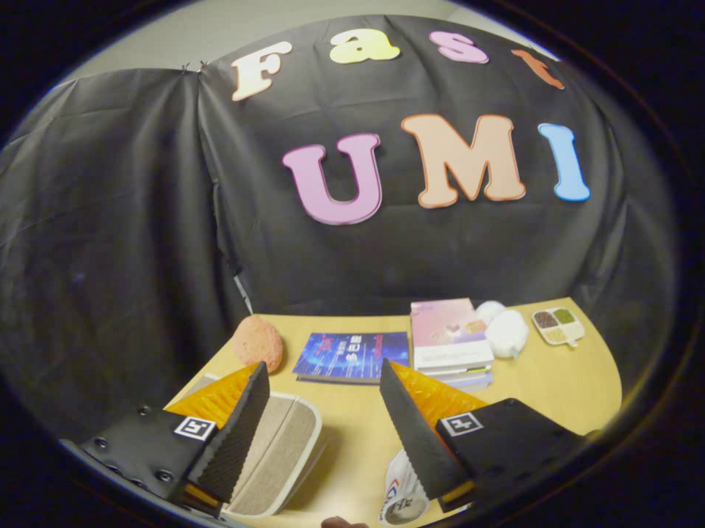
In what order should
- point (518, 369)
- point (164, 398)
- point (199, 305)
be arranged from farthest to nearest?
point (199, 305)
point (164, 398)
point (518, 369)

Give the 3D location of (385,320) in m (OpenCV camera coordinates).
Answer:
(0.101, 0.196, 0.707)

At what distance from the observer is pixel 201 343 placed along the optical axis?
30.49 inches

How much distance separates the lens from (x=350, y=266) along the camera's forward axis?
860 millimetres

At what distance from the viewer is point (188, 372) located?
666mm

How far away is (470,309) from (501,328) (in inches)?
5.45

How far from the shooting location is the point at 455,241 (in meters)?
0.713

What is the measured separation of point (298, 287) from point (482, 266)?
2.267 feet

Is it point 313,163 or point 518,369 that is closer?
point 518,369

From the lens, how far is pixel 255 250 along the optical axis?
2.983 ft

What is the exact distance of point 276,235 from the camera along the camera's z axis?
2.861ft

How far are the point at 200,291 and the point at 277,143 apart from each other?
702 millimetres

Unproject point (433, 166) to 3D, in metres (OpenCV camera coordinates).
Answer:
(0.245, -0.330, 0.634)

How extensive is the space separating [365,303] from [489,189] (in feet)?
2.090

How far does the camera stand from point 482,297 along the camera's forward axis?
0.756 metres

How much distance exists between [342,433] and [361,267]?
611 mm

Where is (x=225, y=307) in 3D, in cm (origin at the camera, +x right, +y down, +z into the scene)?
(-54.2, 21.2, 91.1)

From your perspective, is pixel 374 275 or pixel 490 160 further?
pixel 374 275

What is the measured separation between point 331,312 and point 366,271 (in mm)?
255

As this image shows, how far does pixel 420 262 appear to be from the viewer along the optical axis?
2.544ft

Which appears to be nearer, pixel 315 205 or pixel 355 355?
pixel 355 355

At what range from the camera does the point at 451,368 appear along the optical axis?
0.407 m

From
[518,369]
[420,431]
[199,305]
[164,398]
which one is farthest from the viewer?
[199,305]
